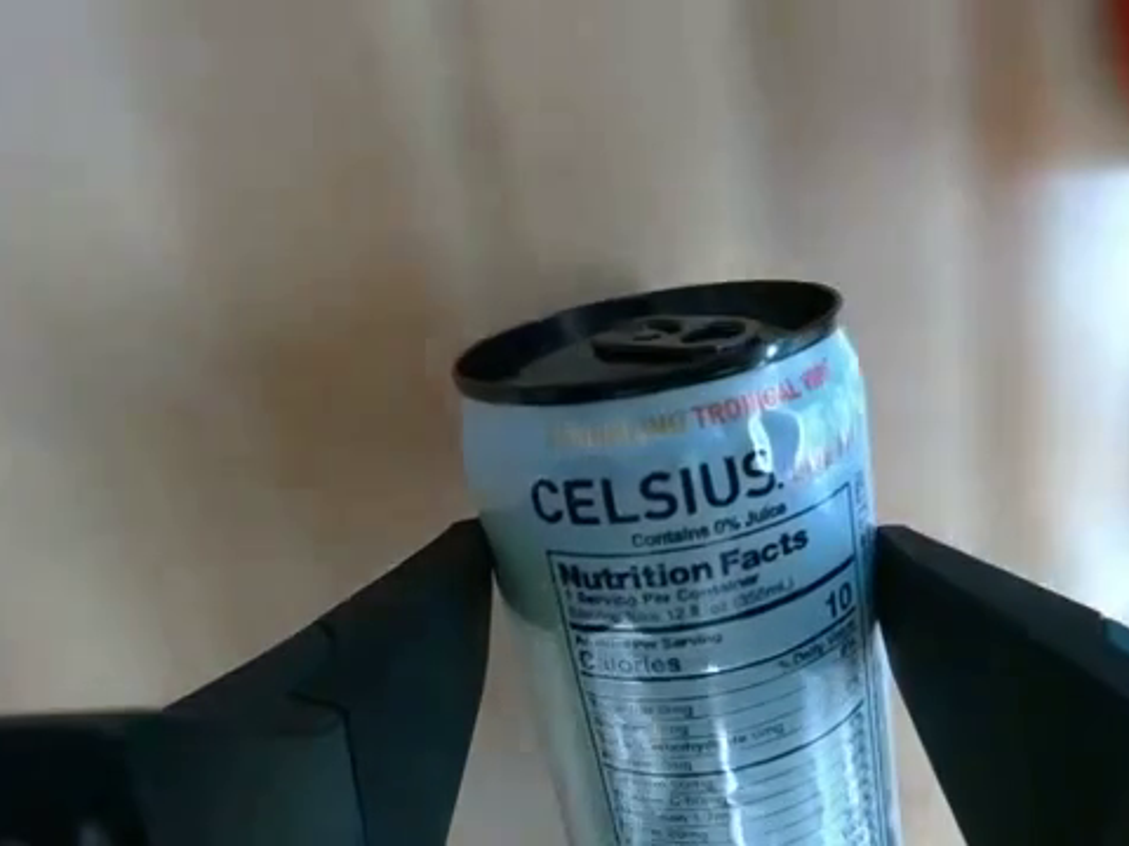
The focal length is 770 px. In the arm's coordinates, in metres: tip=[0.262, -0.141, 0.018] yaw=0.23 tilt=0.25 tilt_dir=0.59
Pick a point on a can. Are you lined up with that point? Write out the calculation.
Can: at (669, 435)
Where the gripper would land: (703, 556)
Gap right in the image ≈ -0.012 m
Gap up in the image ≈ 0.024 m
Image right, in the arm's axes = (cos(yaw), sin(yaw)) = (cos(0.23), sin(0.23)) = (0.974, 0.228)
Image up, in the arm's axes = (-sin(yaw), cos(yaw)) = (-0.228, 0.974)
Move = gap right · image right + gap up · image up = -0.012 · (0.974, 0.228) + 0.024 · (-0.228, 0.974) = (-0.017, 0.021) m
New position = tip + move = (0.262, -0.141) + (-0.017, 0.021) = (0.245, -0.120) m
Length of the move = √((-0.017)² + 0.021²) = 0.027 m
Lined up (within 0.02 m)? 0.027 ≥ 0.02, so no
